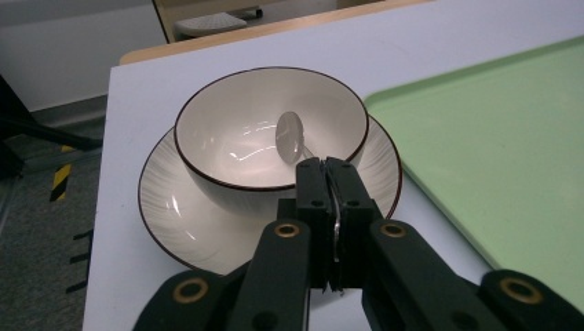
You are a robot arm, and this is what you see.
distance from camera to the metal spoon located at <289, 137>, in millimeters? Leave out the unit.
210

